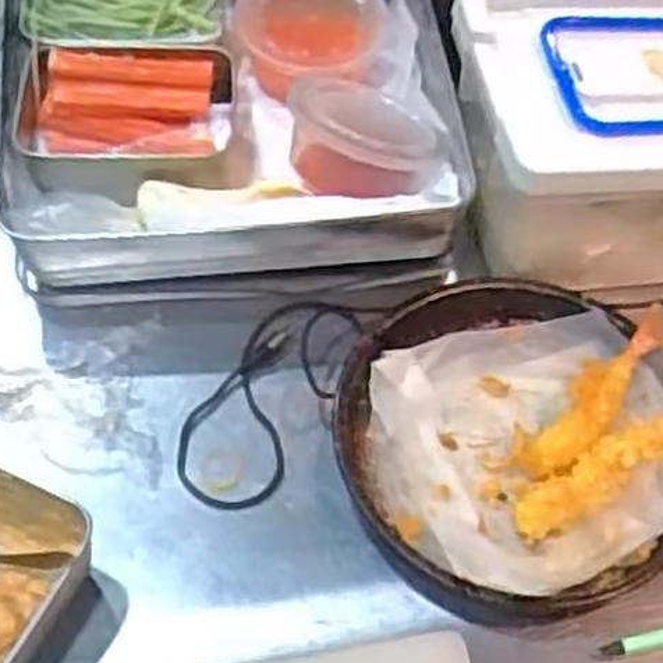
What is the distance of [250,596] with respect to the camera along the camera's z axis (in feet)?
1.834

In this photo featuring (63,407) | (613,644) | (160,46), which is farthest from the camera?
(160,46)

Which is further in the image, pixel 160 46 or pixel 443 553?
pixel 160 46

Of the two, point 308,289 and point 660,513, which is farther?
point 308,289

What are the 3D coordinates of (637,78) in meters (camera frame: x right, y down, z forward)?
(0.180, -0.149, 0.609)

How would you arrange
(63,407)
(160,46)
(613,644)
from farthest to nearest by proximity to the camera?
(160,46) → (63,407) → (613,644)

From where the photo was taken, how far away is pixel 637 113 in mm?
594

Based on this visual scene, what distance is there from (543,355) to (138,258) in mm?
251

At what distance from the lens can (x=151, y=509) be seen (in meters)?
0.576

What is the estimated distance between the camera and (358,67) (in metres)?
0.704

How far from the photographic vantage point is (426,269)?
0.658 m

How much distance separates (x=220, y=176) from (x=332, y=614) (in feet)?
0.880

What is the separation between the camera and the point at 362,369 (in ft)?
2.038

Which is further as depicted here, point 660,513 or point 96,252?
point 96,252

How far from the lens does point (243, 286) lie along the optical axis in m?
0.658

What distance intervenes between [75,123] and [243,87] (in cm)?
14.2

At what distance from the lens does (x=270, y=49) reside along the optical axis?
0.718 meters

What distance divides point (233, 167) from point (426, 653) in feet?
1.029

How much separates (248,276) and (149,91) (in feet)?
0.455

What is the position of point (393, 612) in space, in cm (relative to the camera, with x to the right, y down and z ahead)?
(3.3, 15.0, 55.3)

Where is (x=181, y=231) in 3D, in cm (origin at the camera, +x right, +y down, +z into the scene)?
(-8.7, -5.8, 61.6)

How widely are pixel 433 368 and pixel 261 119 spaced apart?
8.72 inches

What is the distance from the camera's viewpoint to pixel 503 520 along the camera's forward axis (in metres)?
0.574
